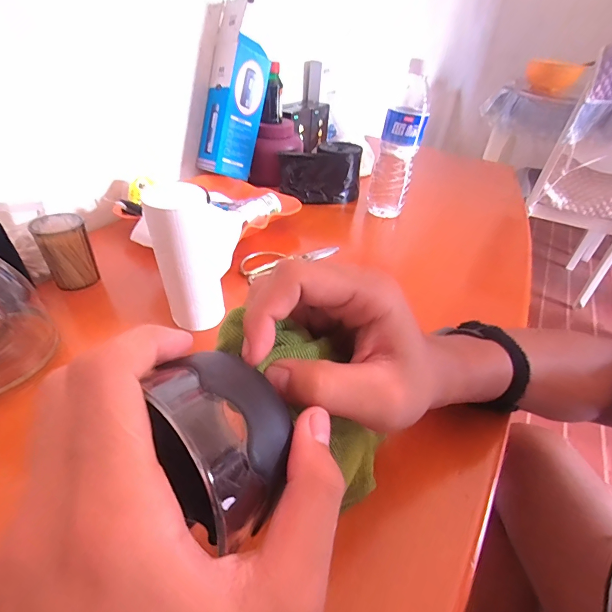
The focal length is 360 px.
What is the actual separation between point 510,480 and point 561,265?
2055 millimetres

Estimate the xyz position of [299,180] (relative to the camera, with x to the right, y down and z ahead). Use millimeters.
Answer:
(-11, -225, 639)

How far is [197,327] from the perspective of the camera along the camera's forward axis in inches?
14.26

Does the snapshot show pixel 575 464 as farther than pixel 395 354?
Yes

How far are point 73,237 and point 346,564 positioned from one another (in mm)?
407

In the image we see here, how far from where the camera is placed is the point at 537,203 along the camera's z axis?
4.950 ft

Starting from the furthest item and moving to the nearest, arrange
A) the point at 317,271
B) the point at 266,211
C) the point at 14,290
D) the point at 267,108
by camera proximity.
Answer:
1. the point at 267,108
2. the point at 266,211
3. the point at 14,290
4. the point at 317,271

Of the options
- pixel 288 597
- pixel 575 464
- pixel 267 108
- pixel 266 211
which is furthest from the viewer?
pixel 267 108

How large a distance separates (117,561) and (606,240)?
253.3cm

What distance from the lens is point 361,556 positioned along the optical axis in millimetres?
297

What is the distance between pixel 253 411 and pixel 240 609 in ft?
0.18

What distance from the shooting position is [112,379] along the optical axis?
0.10 meters

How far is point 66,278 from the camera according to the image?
1.291ft

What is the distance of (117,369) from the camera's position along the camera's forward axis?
4.21 inches

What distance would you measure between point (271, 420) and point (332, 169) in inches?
22.24

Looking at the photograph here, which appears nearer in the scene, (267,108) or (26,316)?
(26,316)

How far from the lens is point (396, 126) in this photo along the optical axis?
525 mm

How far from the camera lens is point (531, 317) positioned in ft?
5.35

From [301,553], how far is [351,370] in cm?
7.1

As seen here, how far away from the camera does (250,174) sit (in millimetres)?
676

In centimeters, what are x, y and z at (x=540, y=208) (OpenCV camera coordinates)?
(99.6, -41.4, 151.4)

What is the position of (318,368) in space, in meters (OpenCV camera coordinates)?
(0.006, 0.027, 0.155)
